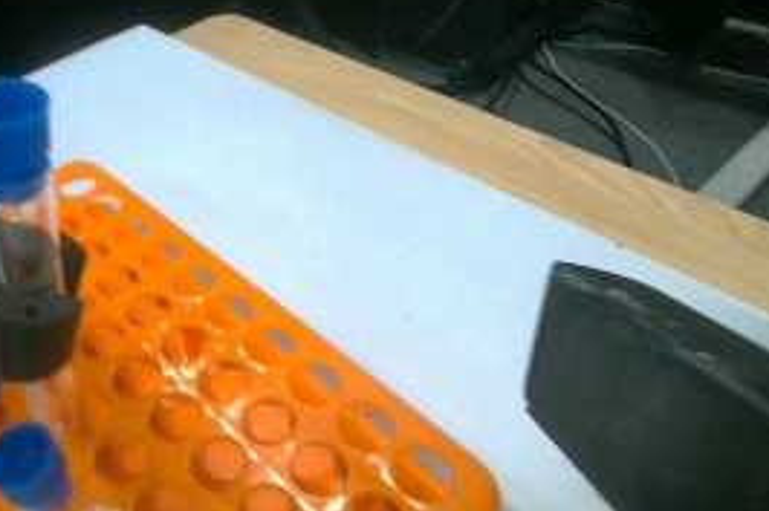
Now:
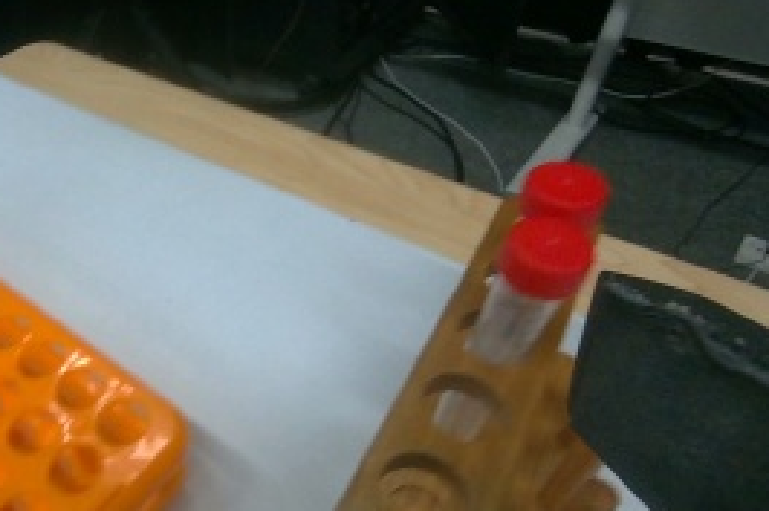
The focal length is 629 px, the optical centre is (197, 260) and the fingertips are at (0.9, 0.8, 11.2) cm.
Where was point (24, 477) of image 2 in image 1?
out of view
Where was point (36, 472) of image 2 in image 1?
out of view
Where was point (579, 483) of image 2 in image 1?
out of view
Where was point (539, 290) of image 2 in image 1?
out of view
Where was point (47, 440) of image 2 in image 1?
[336, 482]
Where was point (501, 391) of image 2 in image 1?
out of view
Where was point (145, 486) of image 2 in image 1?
out of view
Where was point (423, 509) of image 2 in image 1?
out of view
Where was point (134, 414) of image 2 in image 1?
[433, 464]
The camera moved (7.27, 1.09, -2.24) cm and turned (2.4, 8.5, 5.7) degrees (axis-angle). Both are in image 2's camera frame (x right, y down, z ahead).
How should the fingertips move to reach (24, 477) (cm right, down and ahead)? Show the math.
Same point in image 1: out of view, so can't triangulate
Depth: about 20.6 cm
Right of the camera = (x - centre x) * depth / focal length = (24 - 197) * 20.6 / 629 = -5.7 cm
Down from the camera = (y - centre y) * depth / focal length = (477 - 260) * 20.6 / 629 = 7.1 cm
Offset = (right, down, depth) - fingertips = (-5.7, 7.1, 20.6) - (0.9, 0.8, 11.2) = (-6.6, 6.3, 9.4) cm
Would the fingertips close on that exact spot? no
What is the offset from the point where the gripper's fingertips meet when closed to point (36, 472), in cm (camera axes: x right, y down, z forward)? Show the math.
Same point in image 1: out of view, so can't triangulate
Depth: about 20.7 cm
Right of the camera = (x - centre x) * depth / focal length = (36 - 197) * 20.7 / 629 = -5.3 cm
Down from the camera = (y - centre y) * depth / focal length = (472 - 260) * 20.7 / 629 = 7.0 cm
Offset = (right, down, depth) - fingertips = (-5.3, 7.0, 20.7) - (0.9, 0.8, 11.2) = (-6.2, 6.2, 9.5) cm
Would the fingertips close on that exact spot? no
